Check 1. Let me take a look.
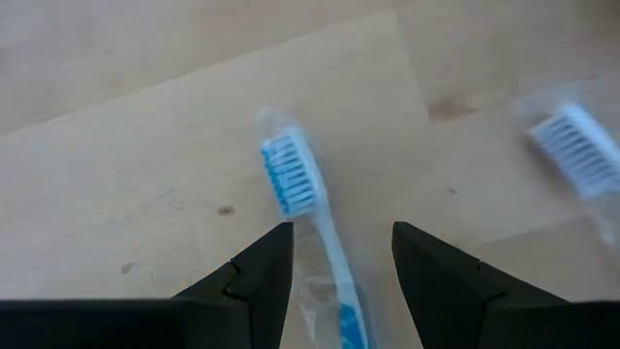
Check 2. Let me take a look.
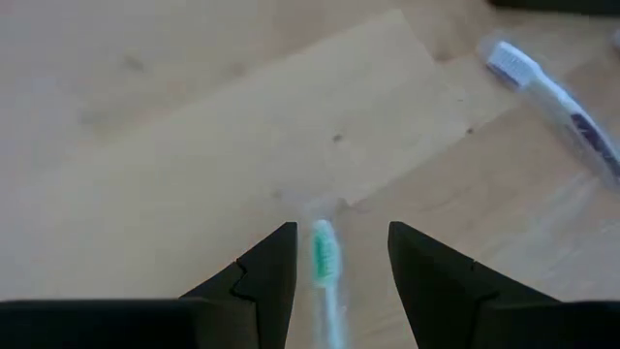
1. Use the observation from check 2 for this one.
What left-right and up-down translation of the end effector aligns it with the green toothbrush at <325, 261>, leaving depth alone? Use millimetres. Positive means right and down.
[-4, 38]
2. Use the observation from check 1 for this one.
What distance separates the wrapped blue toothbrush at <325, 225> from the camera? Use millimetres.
116
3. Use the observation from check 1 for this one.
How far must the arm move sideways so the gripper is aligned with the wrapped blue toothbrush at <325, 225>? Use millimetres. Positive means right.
-5
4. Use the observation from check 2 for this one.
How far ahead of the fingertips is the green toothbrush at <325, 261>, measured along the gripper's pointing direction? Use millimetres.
37
